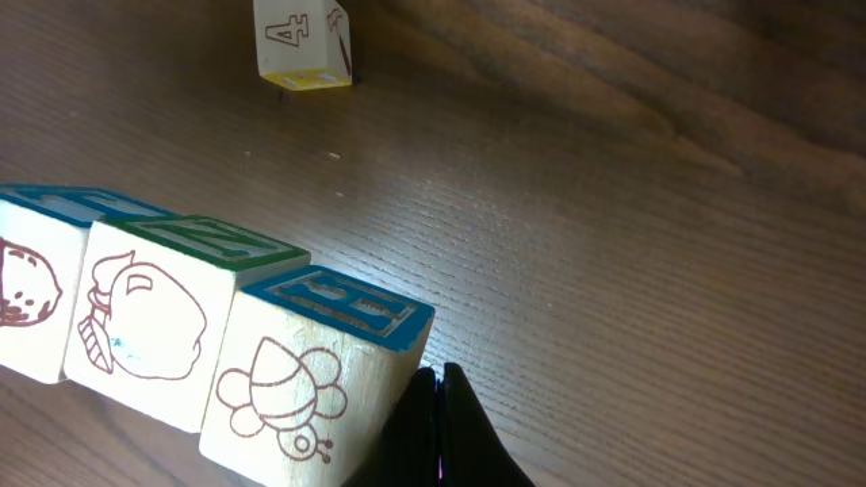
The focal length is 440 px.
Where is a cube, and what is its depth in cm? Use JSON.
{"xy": [302, 26], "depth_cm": 16.2}
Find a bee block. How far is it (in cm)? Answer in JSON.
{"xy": [326, 336], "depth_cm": 7.7}
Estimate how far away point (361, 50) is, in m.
0.191
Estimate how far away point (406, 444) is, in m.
0.062
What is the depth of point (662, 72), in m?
0.171
